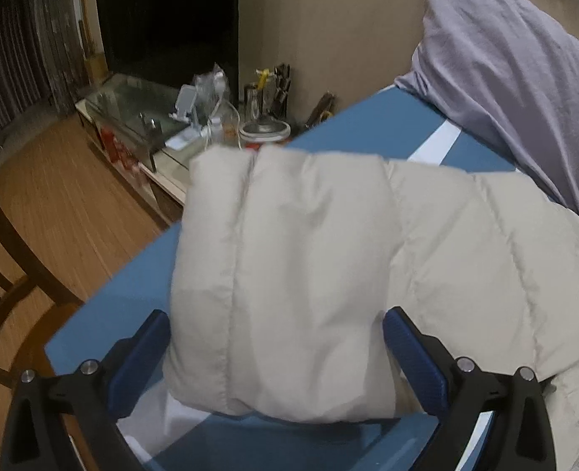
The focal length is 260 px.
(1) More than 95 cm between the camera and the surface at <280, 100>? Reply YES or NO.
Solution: NO.
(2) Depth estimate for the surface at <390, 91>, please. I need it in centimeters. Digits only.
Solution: 33
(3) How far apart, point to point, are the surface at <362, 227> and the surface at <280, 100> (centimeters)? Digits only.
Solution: 68
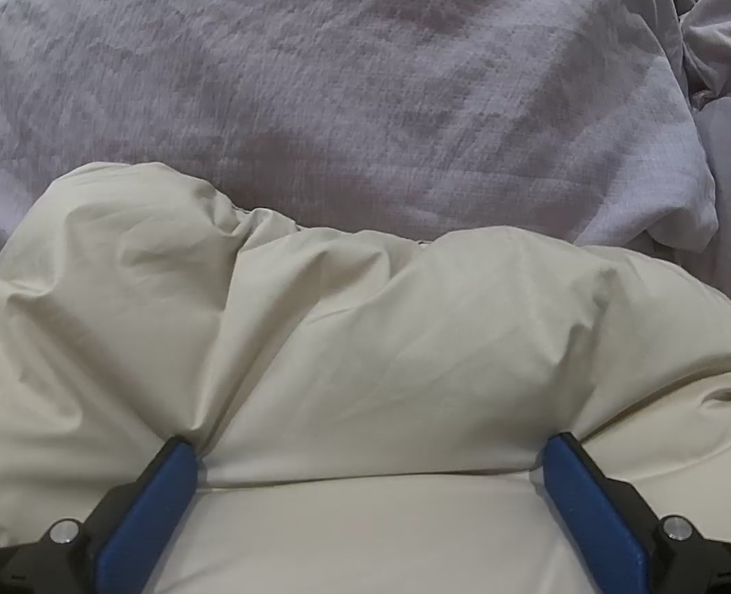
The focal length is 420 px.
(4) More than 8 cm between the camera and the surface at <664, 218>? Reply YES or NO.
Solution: YES.
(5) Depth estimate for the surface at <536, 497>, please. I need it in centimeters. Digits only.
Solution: 10
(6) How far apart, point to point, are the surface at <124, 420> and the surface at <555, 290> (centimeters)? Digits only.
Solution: 12
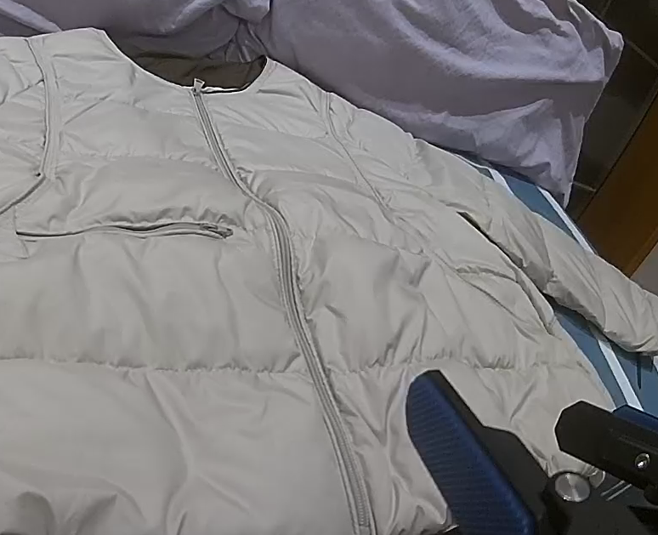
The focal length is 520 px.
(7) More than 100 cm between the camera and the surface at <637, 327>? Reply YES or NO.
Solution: NO.
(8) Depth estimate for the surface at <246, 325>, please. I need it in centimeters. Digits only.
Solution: 27
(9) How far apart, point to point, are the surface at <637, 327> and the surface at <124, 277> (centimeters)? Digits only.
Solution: 58
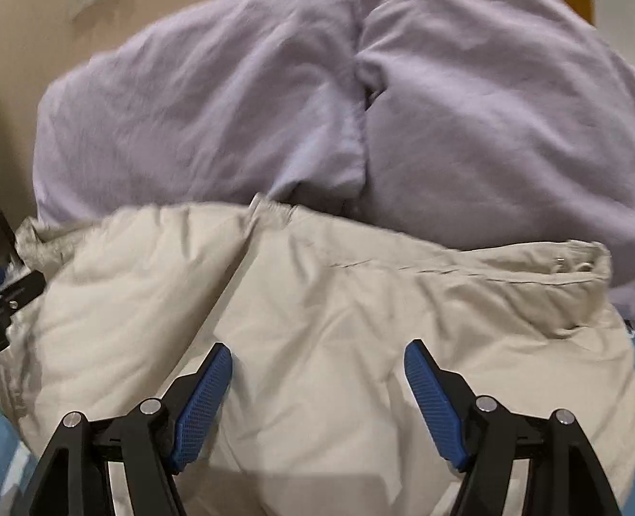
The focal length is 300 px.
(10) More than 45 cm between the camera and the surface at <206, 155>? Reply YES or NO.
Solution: NO.
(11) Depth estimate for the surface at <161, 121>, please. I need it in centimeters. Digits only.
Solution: 26
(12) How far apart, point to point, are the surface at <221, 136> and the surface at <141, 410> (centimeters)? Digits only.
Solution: 25
